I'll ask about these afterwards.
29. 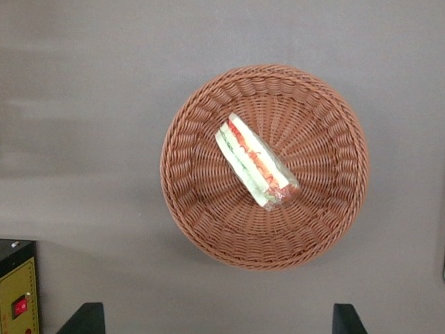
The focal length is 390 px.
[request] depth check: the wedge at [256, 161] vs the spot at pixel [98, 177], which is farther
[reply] spot at pixel [98, 177]
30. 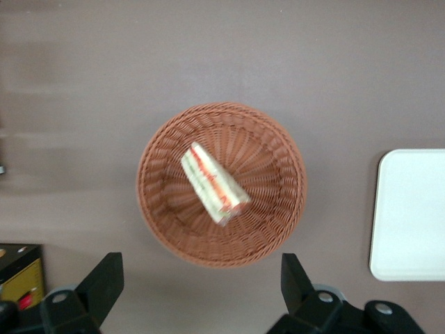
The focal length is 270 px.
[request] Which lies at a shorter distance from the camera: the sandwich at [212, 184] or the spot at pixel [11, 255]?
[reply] sandwich at [212, 184]
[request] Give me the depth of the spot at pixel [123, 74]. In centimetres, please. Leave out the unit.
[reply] 48.7
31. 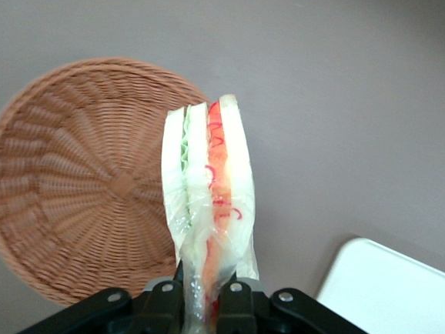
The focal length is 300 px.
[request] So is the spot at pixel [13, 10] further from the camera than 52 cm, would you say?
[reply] Nope
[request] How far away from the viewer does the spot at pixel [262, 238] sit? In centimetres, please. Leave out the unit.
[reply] 40.4
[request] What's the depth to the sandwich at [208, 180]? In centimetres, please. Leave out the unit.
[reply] 15.7
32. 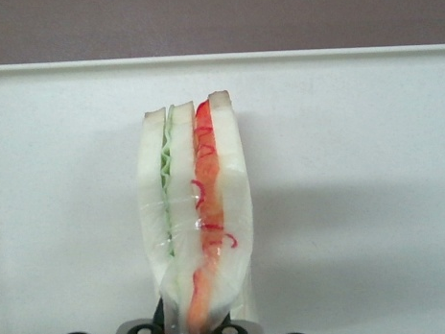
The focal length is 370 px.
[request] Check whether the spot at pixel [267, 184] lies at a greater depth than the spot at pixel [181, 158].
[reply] Yep
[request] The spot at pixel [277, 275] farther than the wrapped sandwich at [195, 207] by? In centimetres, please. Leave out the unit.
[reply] 9.9
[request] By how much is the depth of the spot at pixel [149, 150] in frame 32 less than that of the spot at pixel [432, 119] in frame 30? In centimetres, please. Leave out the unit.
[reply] 32.3
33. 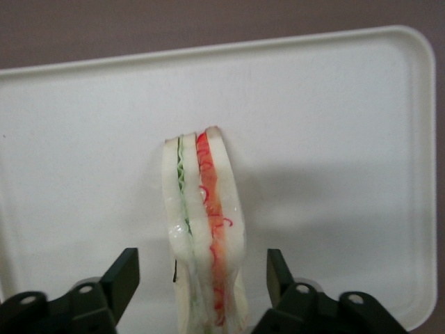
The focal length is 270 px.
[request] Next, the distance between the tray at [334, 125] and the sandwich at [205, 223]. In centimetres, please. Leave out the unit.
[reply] 14.0
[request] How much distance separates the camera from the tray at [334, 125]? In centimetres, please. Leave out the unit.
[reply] 22.8
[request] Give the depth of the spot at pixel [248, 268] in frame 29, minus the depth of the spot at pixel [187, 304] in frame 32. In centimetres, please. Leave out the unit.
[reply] 43.8
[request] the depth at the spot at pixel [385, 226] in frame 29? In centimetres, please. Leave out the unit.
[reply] 59.5
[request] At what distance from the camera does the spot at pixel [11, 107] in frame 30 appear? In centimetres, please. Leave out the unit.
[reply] 50.0
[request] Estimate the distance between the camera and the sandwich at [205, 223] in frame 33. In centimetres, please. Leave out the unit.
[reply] 16.8
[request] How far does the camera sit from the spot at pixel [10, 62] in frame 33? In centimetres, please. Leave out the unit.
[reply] 21.5
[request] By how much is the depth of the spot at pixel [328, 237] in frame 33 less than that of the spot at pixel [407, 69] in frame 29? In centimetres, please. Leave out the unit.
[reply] 32.0
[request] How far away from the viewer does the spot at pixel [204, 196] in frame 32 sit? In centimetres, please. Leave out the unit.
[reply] 15.4
